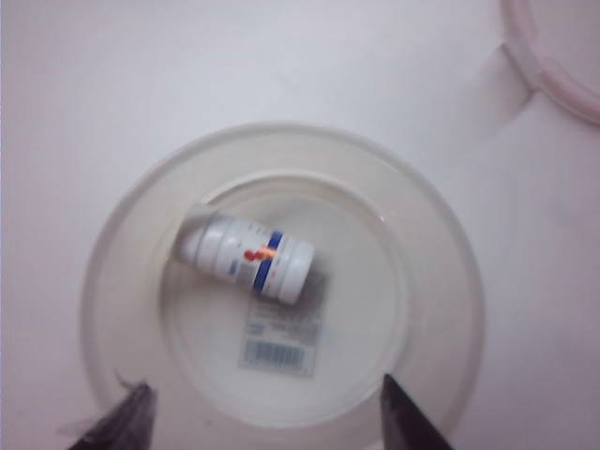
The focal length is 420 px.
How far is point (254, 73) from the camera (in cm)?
23.4
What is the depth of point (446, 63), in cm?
23.8
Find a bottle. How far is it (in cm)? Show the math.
Pixel: (250, 255)
Endpoints: (180, 228), (306, 276)
Size in the image = √((306 - 180)² + (276 - 228)²) = 135 px
Real size ≈ 6.2 cm
Distance from the camera = focal length × real size / size in the image = 420 × 6.2 / 135 = 19.3 cm
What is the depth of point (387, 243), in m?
0.234
